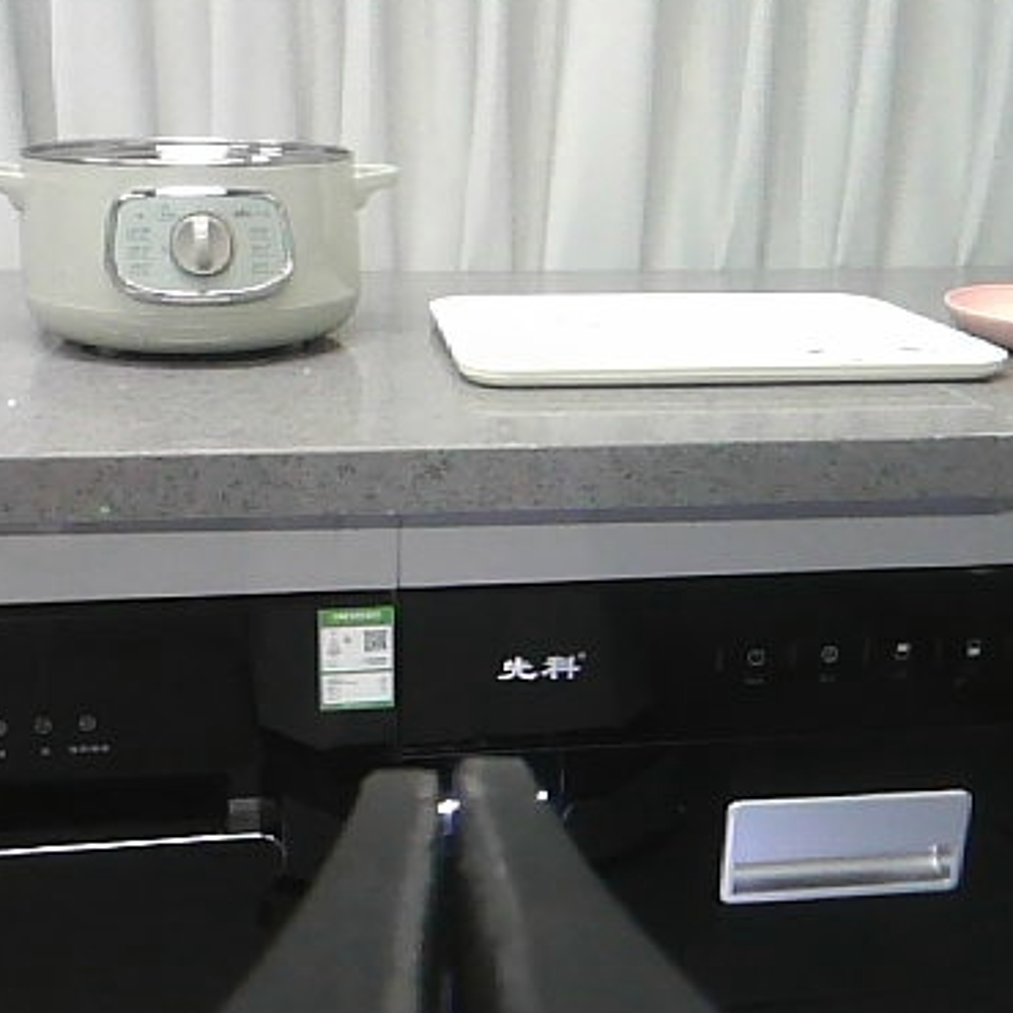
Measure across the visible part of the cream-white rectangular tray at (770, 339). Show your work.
Real size ≈ 37.5 cm
Opposite edges: (444, 339), (976, 339)
Size in the image = 976 − 444 = 532 px
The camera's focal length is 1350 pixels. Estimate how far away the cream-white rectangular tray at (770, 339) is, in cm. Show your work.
Depth = focal length × real size ÷ size in the image = 1350 × 37.5 ÷ 532 = 95.2 cm
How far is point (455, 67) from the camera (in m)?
1.297
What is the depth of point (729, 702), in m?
0.839
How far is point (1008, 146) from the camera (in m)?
1.383
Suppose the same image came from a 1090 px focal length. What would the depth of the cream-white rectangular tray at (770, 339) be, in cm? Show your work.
Depth = focal length × real size ÷ size in the image = 1090 × 37.5 ÷ 532 = 76.8 cm
